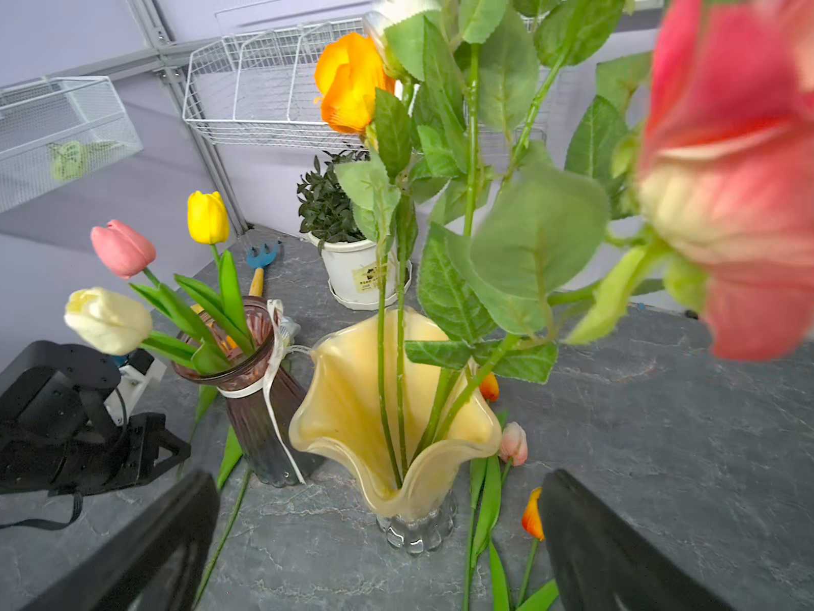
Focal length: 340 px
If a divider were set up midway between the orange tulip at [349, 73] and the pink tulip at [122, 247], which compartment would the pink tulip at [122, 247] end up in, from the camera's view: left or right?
left
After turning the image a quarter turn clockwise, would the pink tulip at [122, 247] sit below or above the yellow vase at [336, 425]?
above
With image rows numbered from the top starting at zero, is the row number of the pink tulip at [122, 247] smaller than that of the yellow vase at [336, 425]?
yes
